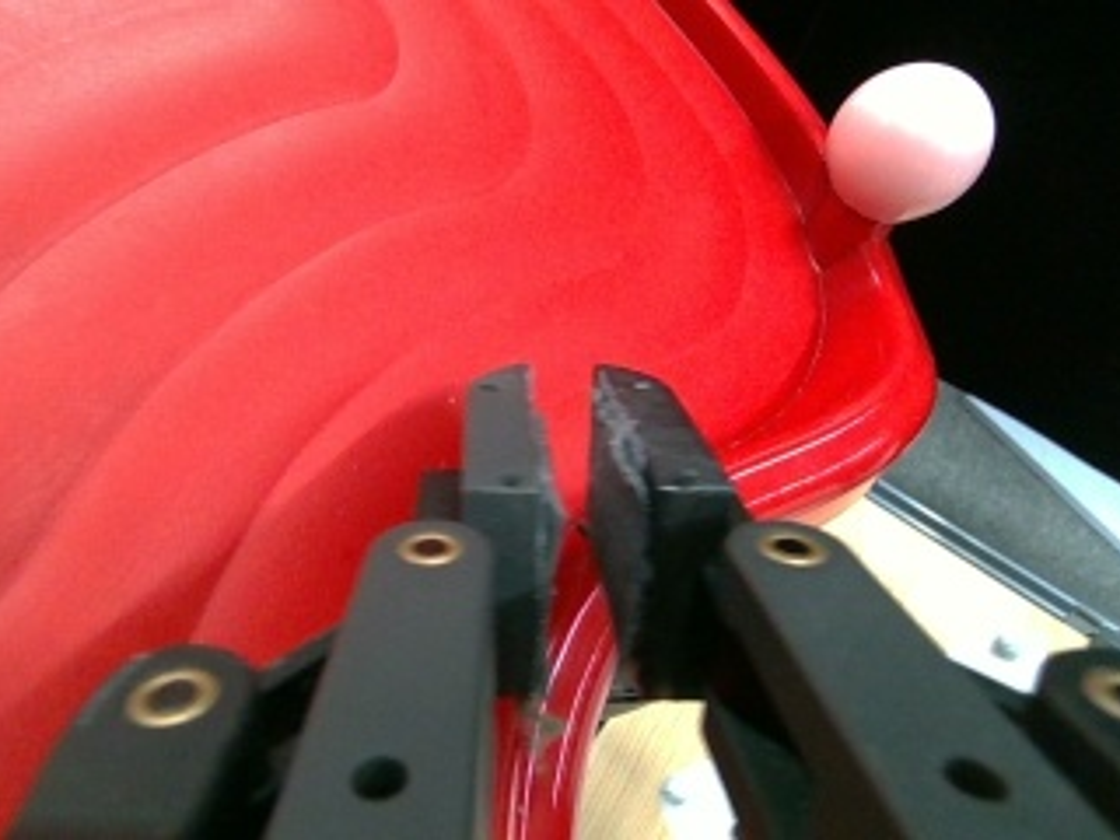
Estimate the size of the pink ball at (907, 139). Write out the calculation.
Actual size ~ 3.1 cm
Opposite edges: (859, 90), (960, 192)
Size in pixels = sqrt((960 - 859)**2 + (192 - 90)**2) = 144 px
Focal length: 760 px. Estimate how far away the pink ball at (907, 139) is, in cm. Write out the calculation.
Distance = focal length * actual size / size in pixels = 760 * 3.1 / 144 = 16.4 cm
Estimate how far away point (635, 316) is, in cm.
15.1
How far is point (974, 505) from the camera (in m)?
1.22
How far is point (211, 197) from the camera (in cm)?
11.4
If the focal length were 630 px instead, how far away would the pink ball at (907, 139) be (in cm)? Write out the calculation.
Distance = focal length * actual size / size in pixels = 630 * 3.1 / 144 = 13.6 cm
